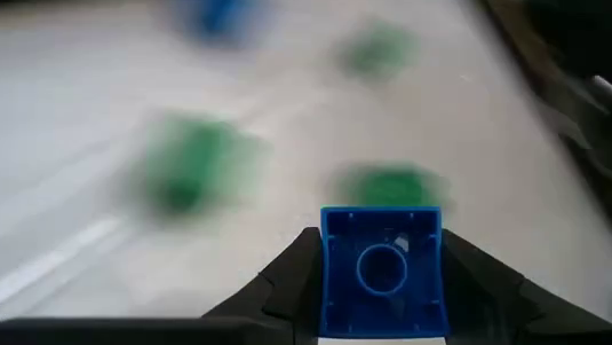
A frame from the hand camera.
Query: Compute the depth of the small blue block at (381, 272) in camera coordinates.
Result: That's 92 millimetres.
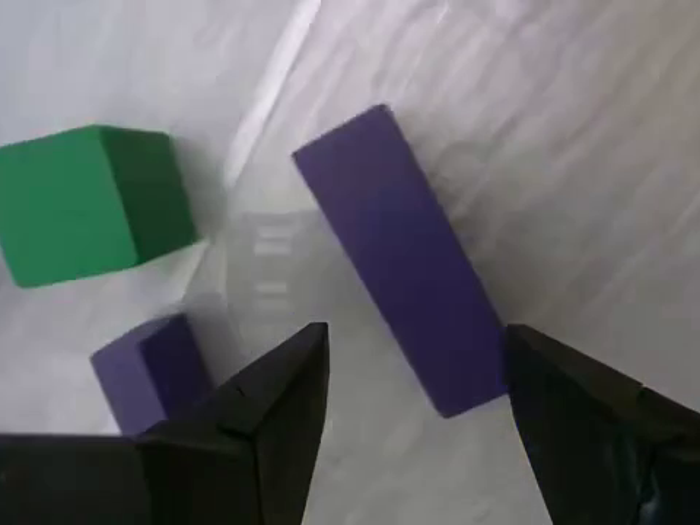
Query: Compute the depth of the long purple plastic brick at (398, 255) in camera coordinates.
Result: That's 108 millimetres.
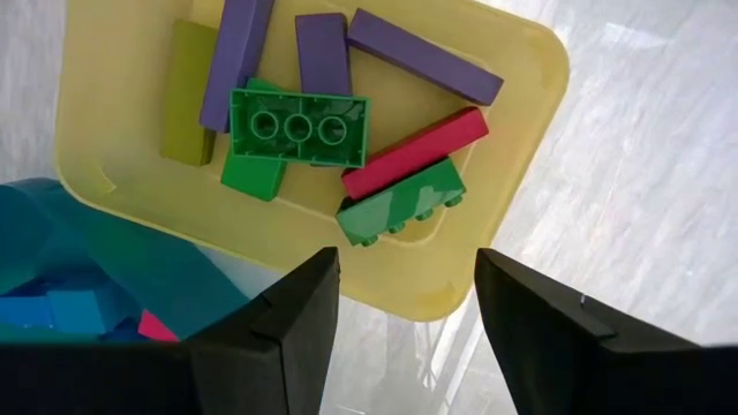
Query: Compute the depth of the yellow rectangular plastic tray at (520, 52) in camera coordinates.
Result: That's 194 millimetres.
